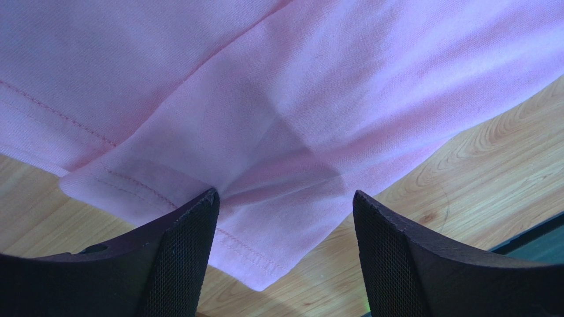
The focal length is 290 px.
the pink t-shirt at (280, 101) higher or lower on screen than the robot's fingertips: Higher.
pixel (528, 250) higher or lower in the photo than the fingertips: Lower.
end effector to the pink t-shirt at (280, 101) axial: 0.8 inches.
